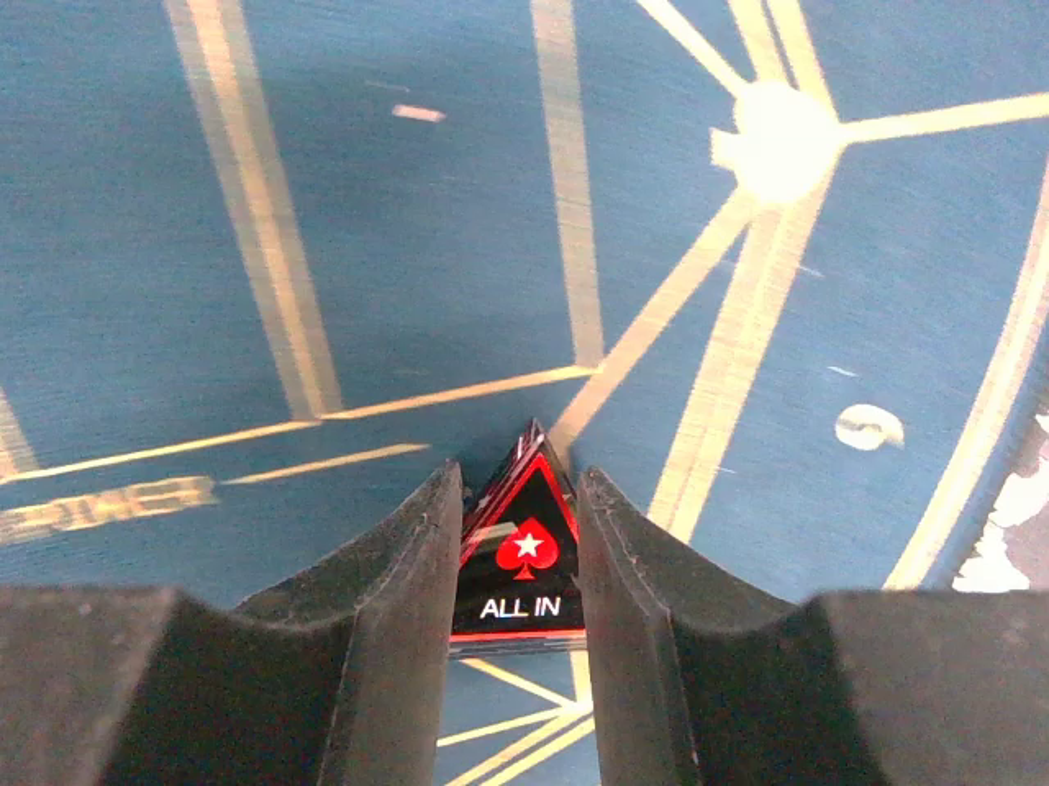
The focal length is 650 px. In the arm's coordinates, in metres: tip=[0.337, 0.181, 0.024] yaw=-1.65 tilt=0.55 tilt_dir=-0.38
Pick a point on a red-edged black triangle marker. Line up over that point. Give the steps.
Red-edged black triangle marker: pixel (518, 598)
Spot straight below the gripper: (518, 484)
Offset right in the image ≈ -0.001 m
Offset up in the image ≈ -0.027 m
Image right, in the arm's axes = (cos(yaw), sin(yaw)) = (cos(-1.65), sin(-1.65)) = (-0.079, -0.997)
Image up, in the arm's axes = (-sin(yaw), cos(yaw)) = (0.997, -0.079)
Move = offset right × image right + offset up × image up = -0.001 × (-0.079, -0.997) + (-0.027) × (0.997, -0.079) = (-0.027, 0.003) m
New position = tip + move = (0.337, 0.181) + (-0.027, 0.003) = (0.310, 0.184) m
Length of the move = √((-0.027)² + 0.003²) = 0.027 m
Lined up to begin with (within 0.02 m)? 0.027 ≥ 0.02, so no
